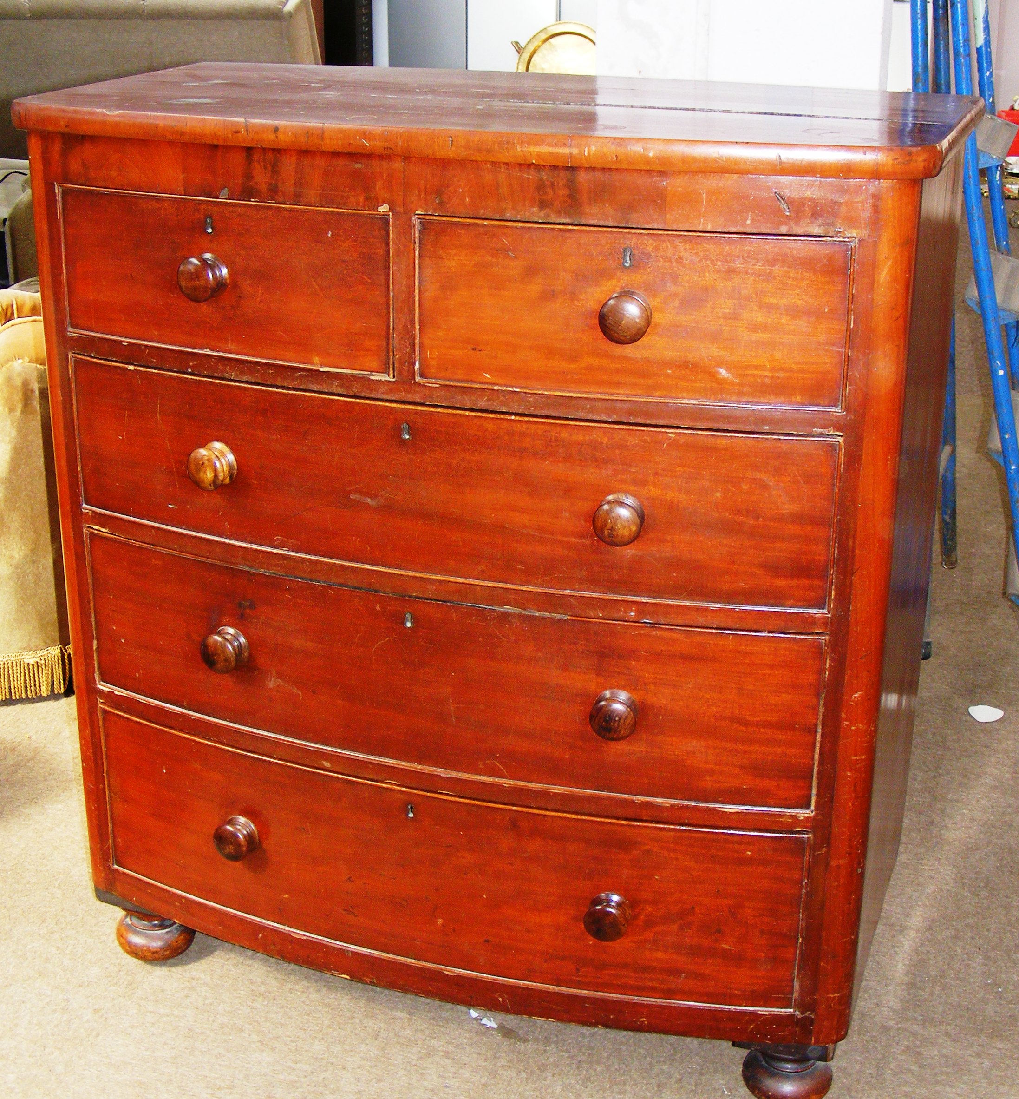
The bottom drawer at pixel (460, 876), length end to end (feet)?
I'd guess 2.9 ft.
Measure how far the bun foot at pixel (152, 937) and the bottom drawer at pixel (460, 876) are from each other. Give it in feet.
I'd say 1.8 ft.
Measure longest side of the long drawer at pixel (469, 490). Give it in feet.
close to 2.9 ft
